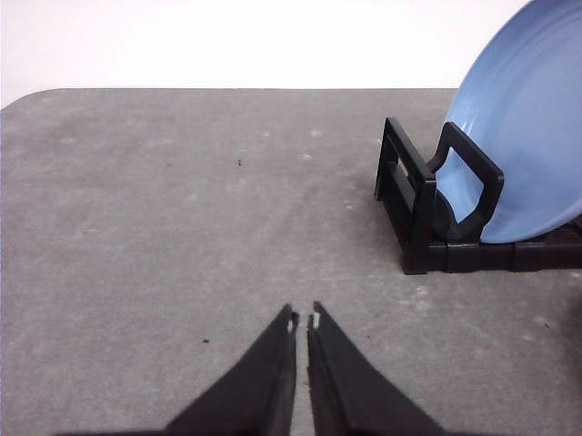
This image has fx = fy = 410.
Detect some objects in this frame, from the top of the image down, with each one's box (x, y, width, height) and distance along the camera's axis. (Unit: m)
blue plate: [436, 0, 146, 243]; 0.347 m
black dish rack: [375, 117, 207, 157]; 0.297 m

